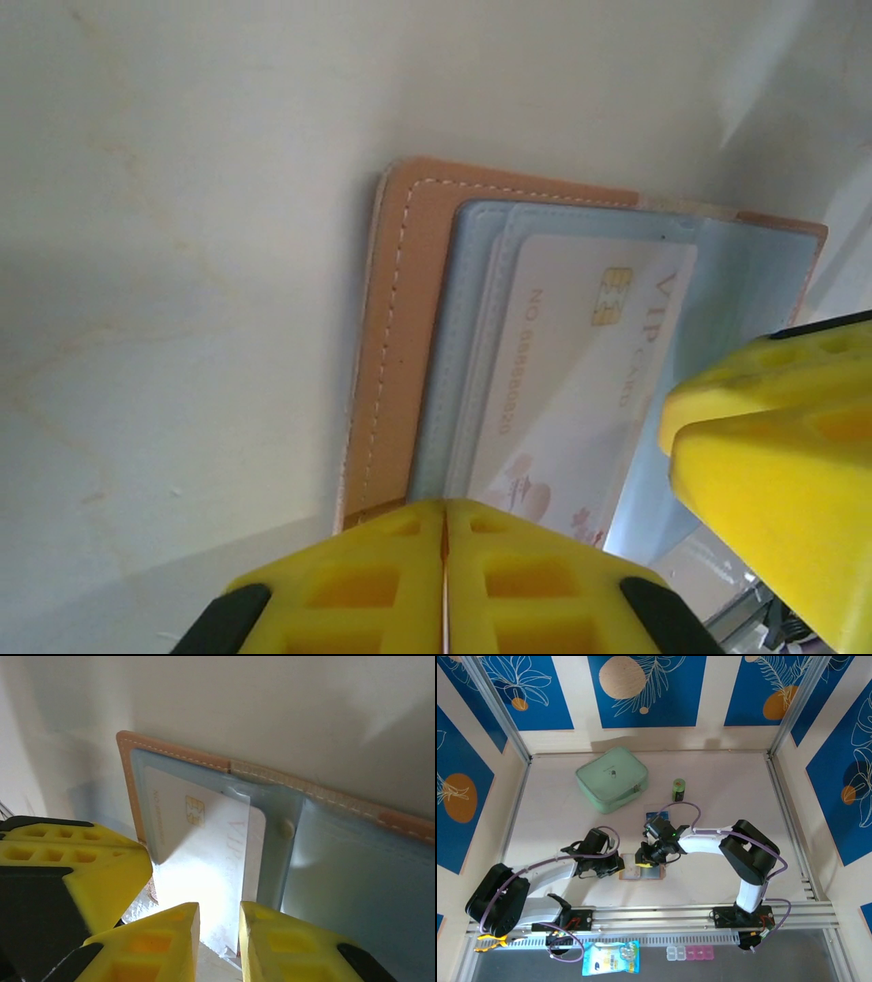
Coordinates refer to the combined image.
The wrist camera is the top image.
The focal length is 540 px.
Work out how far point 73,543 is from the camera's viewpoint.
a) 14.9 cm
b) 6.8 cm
b
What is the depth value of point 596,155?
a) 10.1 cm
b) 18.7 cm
a
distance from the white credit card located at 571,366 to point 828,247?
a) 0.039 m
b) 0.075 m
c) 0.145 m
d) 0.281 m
c
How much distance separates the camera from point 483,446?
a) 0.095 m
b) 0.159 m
a
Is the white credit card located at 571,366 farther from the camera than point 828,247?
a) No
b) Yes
a
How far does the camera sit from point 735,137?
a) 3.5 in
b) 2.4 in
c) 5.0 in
c
